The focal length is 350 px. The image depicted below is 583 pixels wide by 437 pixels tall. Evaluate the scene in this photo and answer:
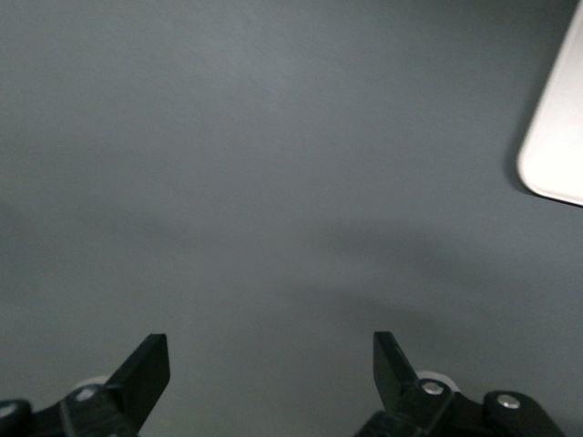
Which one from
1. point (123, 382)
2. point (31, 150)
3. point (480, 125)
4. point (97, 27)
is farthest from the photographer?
point (31, 150)

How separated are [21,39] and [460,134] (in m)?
0.482

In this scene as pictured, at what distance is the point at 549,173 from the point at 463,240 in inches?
4.13

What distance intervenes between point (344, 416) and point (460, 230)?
0.274 meters

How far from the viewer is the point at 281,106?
368mm

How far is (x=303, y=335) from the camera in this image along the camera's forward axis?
16.82 inches

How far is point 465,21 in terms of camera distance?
329 mm

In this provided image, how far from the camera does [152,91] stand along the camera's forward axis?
381 mm

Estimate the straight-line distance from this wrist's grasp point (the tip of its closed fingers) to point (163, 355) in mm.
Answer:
48

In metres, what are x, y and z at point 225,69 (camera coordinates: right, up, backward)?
(-0.072, 0.159, -0.366)

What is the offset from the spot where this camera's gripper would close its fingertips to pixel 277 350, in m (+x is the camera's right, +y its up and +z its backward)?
(-0.011, -0.097, -0.273)

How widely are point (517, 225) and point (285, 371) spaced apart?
31.6 cm

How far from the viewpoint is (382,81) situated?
35.0 centimetres

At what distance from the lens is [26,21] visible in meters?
0.381

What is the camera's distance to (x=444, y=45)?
0.336 m

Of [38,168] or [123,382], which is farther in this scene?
[38,168]

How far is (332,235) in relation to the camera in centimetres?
39.4

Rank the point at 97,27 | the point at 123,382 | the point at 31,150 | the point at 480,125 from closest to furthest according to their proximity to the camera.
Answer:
the point at 123,382, the point at 480,125, the point at 97,27, the point at 31,150

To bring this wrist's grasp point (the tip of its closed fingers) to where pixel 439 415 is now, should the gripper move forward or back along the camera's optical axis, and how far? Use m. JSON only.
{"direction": "back", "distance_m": 0.071}

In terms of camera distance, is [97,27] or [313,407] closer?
[97,27]

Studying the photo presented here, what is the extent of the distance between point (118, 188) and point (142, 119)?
8.7 cm

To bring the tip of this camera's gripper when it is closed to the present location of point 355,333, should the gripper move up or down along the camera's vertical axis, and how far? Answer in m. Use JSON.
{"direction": "down", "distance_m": 0.070}

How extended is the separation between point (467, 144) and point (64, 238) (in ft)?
1.576

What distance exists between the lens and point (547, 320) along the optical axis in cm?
38.5

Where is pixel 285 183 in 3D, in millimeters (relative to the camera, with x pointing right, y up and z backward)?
(-10, 43, -387)

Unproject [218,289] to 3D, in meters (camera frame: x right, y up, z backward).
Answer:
(-0.092, -0.082, -0.427)
